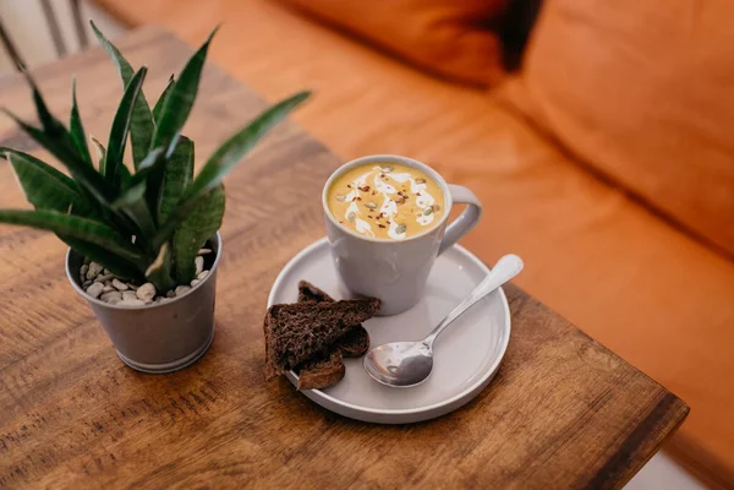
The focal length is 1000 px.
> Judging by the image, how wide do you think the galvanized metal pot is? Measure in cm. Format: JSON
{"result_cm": 10.7}
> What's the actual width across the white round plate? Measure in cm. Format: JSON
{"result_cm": 18.1}
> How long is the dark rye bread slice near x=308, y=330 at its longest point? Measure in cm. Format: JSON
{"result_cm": 8.9}
